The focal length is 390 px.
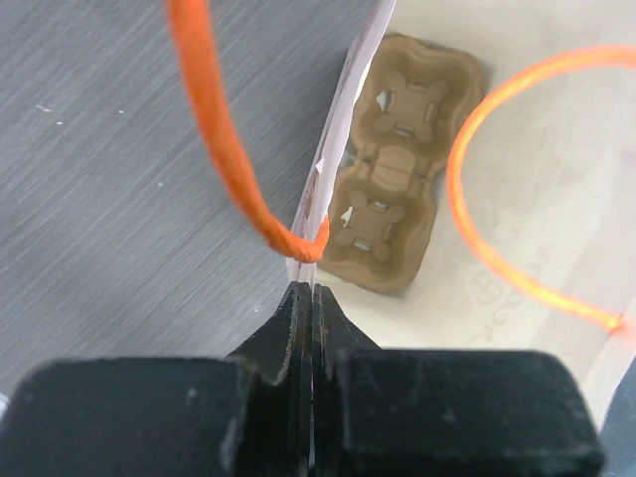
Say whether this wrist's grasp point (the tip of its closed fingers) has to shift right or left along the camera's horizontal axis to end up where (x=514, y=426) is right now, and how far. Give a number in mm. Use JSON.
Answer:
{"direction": "right", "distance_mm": 19}

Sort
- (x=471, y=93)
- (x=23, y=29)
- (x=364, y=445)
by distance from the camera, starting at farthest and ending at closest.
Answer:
1. (x=23, y=29)
2. (x=471, y=93)
3. (x=364, y=445)

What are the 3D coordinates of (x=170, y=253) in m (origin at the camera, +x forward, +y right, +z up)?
(0.384, -0.146, -0.013)

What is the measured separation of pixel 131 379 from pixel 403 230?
0.24 meters

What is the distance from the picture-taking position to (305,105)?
1.221ft

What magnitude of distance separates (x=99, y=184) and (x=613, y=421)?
64.0 cm

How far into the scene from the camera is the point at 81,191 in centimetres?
36.4

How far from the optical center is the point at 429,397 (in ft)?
0.10

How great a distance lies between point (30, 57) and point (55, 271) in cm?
19.5

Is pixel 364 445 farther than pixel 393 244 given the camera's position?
No

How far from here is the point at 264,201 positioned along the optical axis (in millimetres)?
384

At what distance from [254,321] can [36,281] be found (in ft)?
0.70

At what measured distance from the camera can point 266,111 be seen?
36.9 centimetres

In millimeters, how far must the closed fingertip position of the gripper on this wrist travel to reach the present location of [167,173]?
274

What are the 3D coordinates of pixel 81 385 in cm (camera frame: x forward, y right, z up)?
(3.2, -2.0, -1.2)

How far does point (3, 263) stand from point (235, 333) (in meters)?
0.23

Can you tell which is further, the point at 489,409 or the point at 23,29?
the point at 23,29

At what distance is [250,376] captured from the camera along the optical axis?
0.04 meters

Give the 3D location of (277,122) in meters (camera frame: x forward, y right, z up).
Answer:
(0.372, -0.039, 0.113)

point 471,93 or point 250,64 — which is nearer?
point 471,93

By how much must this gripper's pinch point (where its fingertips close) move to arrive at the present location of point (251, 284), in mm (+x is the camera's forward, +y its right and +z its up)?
(249, -65, -27)

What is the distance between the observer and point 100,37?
342mm

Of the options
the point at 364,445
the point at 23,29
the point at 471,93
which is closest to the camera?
the point at 364,445

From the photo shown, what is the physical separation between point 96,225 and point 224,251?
0.401 feet

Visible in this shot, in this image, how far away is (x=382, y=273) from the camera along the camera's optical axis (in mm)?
265

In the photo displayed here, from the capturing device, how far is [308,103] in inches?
14.64

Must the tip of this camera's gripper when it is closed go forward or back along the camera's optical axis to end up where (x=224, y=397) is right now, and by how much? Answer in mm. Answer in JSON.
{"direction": "back", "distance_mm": 117}
